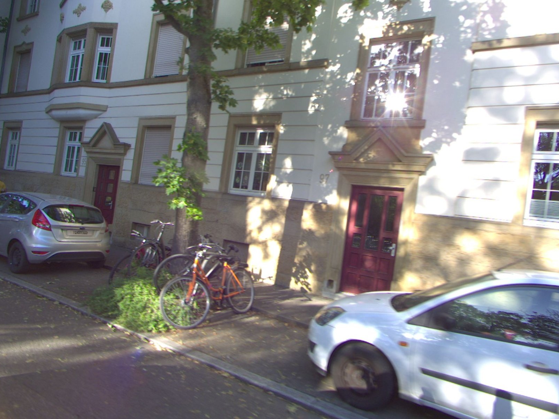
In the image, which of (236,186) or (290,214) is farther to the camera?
(236,186)

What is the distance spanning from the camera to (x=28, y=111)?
1396 cm

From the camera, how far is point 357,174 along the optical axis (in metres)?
7.18

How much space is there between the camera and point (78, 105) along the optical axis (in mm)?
11684

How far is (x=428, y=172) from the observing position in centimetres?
662

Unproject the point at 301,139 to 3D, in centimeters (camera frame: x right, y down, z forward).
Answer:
(51, -154, 795)

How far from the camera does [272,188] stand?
8.20 m

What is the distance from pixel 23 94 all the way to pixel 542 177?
18937 mm

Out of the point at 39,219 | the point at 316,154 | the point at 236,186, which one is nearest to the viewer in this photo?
the point at 39,219

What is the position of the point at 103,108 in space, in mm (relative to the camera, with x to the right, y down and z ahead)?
(-5817, -3215, 11499)

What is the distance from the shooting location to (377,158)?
7001mm

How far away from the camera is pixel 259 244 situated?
8162 millimetres

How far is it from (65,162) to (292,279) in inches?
403

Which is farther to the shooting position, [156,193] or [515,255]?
[156,193]

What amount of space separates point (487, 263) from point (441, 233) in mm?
874

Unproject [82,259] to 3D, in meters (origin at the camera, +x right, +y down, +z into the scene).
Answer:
(-3.87, 0.95, 6.75)

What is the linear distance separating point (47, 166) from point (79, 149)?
1350 mm

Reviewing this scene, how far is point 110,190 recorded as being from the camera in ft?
40.6

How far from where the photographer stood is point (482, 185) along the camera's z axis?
616 centimetres

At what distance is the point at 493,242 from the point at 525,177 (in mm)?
1187

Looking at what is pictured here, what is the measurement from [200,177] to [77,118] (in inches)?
364

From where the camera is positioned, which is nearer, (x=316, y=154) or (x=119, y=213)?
(x=316, y=154)

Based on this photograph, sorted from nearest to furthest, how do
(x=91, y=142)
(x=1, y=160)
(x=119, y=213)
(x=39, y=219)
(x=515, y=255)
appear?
(x=515, y=255), (x=39, y=219), (x=119, y=213), (x=91, y=142), (x=1, y=160)
